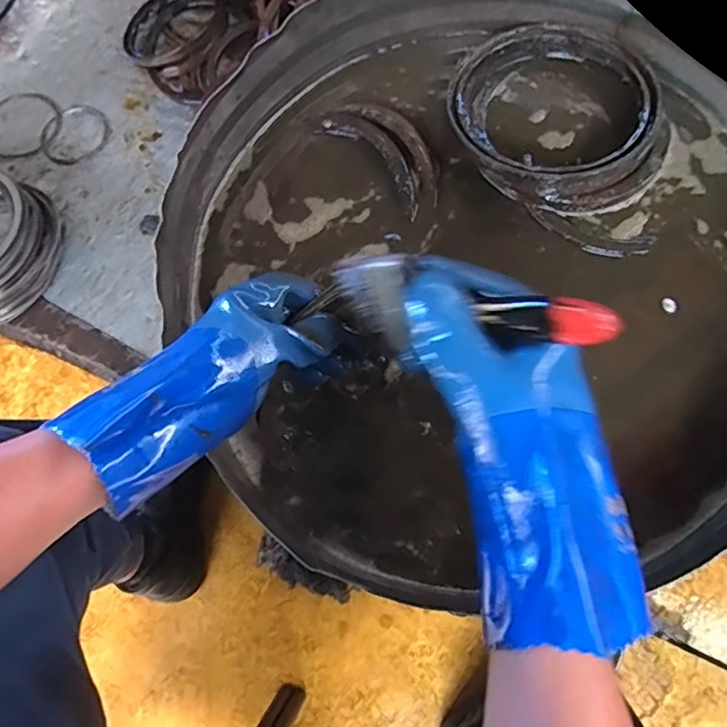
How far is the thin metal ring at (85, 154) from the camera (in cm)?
96.1
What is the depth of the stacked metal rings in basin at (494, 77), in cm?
55.3
